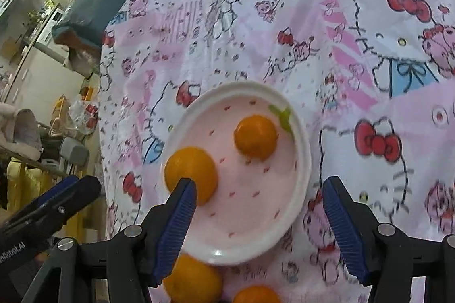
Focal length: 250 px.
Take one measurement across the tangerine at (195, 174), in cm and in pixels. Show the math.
Real size: about 5.9 cm
Edge pixels: (167, 161), (217, 185)
Size in pixels = sqrt((217 - 167)^2 + (185 - 161)^2) = 55 px
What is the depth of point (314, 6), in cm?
29.0
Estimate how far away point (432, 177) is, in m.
0.159
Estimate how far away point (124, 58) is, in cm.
45.3
